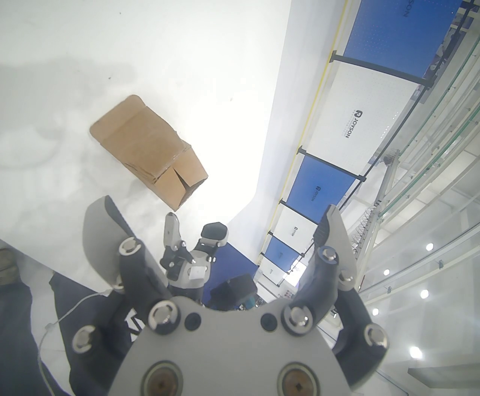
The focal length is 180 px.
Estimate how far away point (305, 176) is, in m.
3.499
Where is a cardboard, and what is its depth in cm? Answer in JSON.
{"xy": [139, 138], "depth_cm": 23.1}
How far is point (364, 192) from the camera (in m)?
4.969
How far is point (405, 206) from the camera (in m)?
4.556
